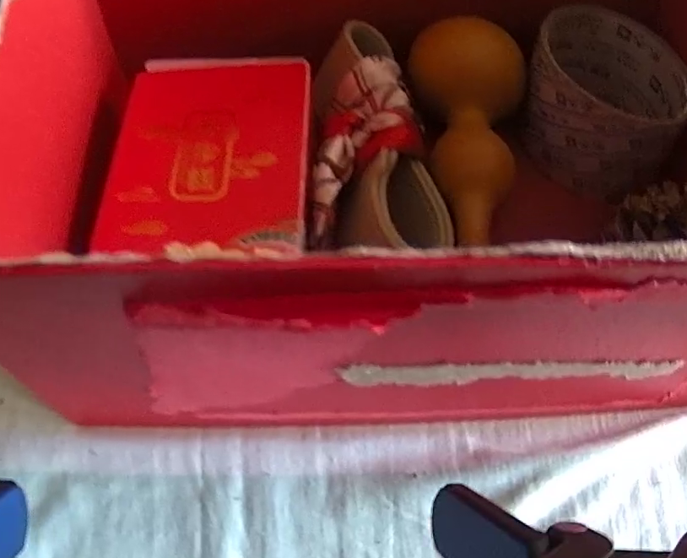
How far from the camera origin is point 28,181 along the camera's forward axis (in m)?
0.191

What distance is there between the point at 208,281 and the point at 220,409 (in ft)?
0.312

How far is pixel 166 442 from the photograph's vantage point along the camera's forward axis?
23.1 centimetres

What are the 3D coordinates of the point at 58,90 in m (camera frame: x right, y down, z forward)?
(-0.107, -0.076, 0.219)

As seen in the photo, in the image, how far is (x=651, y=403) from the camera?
0.228m

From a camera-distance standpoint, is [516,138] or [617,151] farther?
[516,138]

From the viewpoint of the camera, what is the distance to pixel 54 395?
198mm

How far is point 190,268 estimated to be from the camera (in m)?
0.126

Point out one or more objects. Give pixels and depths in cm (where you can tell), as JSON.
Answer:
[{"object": "red gift box", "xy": [209, 162], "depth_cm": 23.8}, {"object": "tan gourd", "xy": [467, 128], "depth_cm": 26.5}, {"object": "grey woven basket", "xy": [610, 94]}, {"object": "pine cone", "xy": [661, 213], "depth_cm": 23.9}]

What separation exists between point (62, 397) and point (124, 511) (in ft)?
0.177

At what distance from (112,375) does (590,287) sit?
13.7 centimetres

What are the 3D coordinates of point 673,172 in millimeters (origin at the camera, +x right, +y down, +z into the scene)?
(168, -56, 283)

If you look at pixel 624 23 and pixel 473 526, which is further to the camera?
pixel 624 23

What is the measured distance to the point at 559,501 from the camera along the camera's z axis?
0.729 feet

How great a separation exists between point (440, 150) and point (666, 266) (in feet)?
0.467

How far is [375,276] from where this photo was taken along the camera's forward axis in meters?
0.131

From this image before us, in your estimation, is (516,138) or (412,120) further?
(516,138)

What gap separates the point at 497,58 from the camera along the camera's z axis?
26.6 cm
